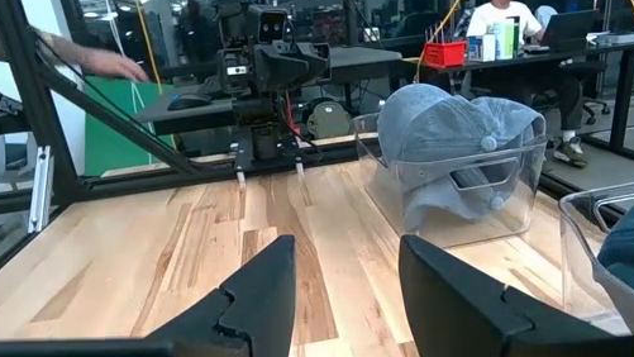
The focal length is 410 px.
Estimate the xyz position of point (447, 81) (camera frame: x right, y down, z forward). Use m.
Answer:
(0.822, -0.610, 2.591)

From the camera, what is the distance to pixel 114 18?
3.601 metres

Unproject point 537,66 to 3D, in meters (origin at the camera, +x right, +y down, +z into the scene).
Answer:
(1.511, -0.768, 2.807)

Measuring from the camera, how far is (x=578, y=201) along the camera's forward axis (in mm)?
306

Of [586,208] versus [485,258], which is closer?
[586,208]

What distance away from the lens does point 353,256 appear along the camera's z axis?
17.93 inches

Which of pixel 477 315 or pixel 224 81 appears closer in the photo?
pixel 477 315

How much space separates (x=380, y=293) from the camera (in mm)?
389

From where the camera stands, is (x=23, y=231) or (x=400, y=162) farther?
(x=23, y=231)

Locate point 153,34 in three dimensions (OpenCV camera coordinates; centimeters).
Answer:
(-150.0, -131.8, 374.7)

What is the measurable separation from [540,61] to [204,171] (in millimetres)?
2666

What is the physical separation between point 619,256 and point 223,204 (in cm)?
50.9

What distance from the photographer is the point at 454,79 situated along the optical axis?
263.7 cm

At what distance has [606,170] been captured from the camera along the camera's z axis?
107.35 inches

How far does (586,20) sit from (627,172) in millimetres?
1022

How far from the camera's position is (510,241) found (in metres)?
0.447

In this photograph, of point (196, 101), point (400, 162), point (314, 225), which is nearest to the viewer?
point (400, 162)

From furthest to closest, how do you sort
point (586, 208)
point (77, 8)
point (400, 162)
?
point (77, 8) → point (400, 162) → point (586, 208)

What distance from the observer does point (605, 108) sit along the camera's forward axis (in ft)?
12.916

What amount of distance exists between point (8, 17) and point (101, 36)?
11.373 ft

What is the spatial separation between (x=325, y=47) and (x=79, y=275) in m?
0.449

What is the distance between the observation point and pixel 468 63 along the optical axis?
2.459 metres

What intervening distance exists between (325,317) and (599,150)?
3516 mm
